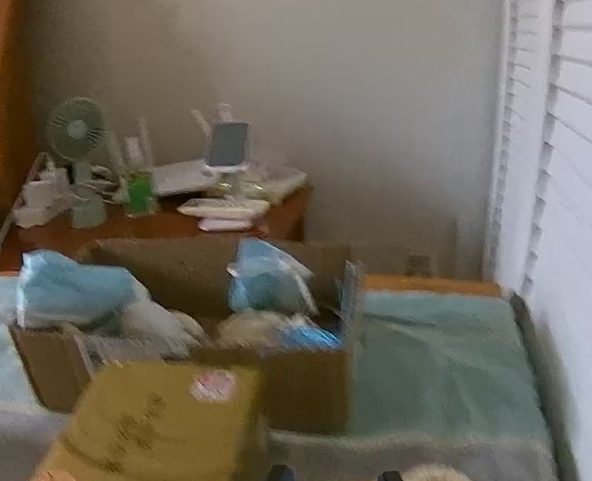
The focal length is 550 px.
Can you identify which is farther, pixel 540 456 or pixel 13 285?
pixel 13 285

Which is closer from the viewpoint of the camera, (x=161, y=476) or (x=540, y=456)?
(x=161, y=476)

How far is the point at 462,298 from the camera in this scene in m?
0.467

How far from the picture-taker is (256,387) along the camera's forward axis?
0.915ft

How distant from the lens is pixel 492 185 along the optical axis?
3.124ft

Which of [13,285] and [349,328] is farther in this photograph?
[13,285]

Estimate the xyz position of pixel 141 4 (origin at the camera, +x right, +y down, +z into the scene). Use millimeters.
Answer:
(-294, -460, 981)

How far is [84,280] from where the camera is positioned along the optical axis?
0.358 metres

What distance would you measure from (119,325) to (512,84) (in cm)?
70.3

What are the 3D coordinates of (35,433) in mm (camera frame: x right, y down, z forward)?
(-180, 122, 336)

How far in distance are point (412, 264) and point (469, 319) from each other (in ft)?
2.128

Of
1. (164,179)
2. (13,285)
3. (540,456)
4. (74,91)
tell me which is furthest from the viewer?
(74,91)

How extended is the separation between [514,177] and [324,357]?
0.603m

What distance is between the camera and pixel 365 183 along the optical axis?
103.5 cm

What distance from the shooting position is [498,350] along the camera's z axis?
0.395 meters

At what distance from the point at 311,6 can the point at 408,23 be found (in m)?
0.170

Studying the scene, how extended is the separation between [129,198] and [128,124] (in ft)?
0.824

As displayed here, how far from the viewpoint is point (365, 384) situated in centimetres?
36.2

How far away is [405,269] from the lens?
1.086 metres

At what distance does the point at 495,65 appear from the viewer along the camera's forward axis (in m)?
0.893

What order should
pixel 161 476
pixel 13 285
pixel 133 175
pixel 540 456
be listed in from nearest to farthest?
pixel 161 476, pixel 540 456, pixel 13 285, pixel 133 175

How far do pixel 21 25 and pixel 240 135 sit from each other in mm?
518

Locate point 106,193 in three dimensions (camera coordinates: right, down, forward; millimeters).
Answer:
(-341, -94, 975)
